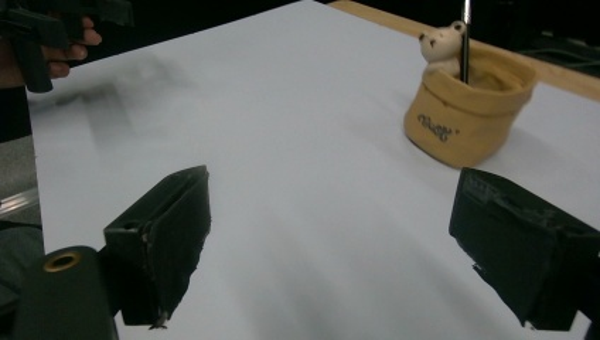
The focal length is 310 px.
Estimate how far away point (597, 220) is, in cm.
22.0
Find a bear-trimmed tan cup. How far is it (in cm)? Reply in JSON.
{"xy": [462, 115], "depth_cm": 23.1}
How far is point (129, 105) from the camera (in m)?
0.377
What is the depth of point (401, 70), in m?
0.392
